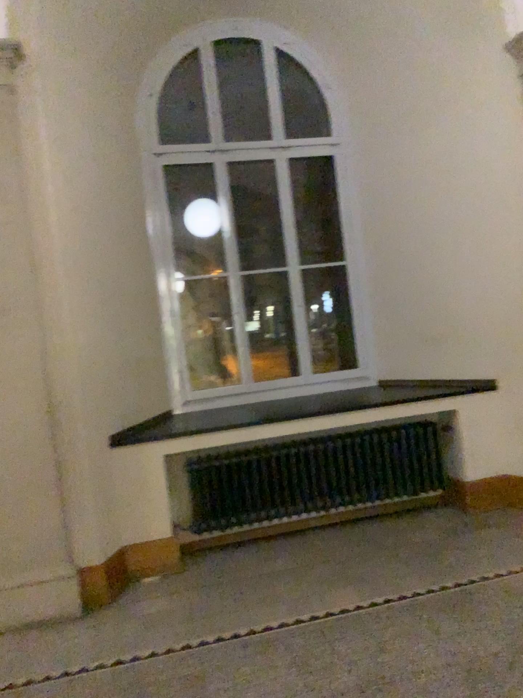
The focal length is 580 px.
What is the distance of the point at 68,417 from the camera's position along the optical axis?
344 centimetres

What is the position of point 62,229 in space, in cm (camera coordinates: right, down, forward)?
(-120, -68, 353)

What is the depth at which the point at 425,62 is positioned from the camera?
451 cm

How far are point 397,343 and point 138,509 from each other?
2532 mm

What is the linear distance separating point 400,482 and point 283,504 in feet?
2.94

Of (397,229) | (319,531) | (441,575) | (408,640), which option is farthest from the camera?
(397,229)

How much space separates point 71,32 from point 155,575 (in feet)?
11.6

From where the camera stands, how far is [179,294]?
4.96 metres

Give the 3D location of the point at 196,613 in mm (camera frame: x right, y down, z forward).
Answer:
(-348, 1474, 3164)

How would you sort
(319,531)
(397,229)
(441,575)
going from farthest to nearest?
(397,229), (319,531), (441,575)

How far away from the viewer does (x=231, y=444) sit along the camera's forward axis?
3.92m

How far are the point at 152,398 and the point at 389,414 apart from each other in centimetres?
183

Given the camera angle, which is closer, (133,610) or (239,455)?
(133,610)

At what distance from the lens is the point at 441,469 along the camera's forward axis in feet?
14.3

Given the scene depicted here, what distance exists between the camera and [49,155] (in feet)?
11.4

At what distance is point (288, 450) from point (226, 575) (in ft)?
3.03

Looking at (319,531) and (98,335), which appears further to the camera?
(319,531)

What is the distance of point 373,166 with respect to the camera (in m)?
4.98

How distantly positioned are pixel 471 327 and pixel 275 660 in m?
2.83

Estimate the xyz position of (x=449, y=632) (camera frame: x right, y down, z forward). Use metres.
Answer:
(0.87, 1.34, 2.68)

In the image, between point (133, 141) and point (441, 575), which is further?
point (133, 141)

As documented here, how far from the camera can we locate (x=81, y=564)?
3439 millimetres

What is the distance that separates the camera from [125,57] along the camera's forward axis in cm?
461
